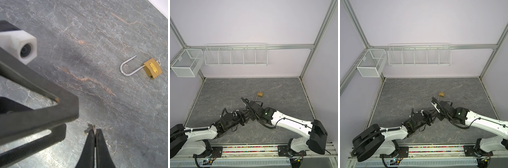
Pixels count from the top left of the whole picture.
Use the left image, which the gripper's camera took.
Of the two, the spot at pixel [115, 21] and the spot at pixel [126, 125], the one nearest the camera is the spot at pixel [126, 125].
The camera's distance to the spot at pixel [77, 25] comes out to 30.9 cm.
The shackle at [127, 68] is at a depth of 29.3 cm.
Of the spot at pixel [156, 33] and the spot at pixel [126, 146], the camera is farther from the spot at pixel [156, 33].
